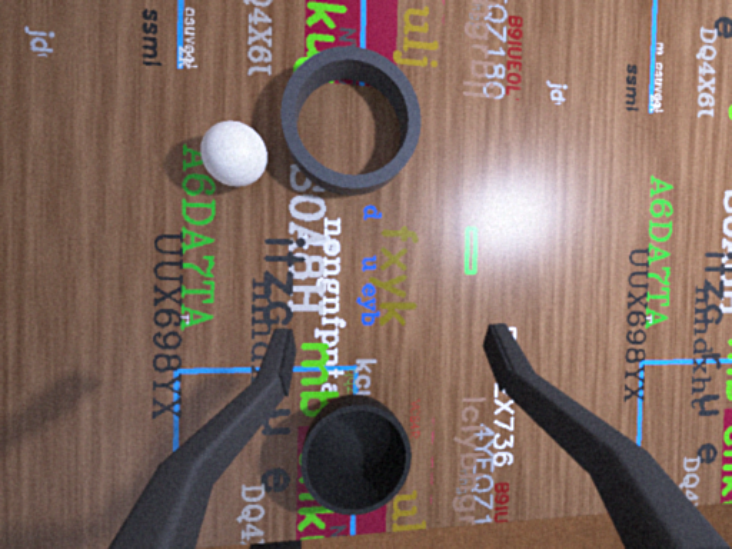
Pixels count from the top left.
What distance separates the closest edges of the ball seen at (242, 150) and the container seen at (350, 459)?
0.158 m
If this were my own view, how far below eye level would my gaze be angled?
82°
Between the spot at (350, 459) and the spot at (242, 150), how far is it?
0.226 m
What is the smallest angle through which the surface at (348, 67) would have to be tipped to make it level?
90°
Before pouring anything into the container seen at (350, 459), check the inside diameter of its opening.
0.065 m
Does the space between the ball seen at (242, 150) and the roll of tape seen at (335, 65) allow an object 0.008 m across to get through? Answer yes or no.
Yes
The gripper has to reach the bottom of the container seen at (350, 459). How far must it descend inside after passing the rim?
0.031 m
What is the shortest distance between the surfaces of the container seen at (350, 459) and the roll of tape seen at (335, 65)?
0.142 m
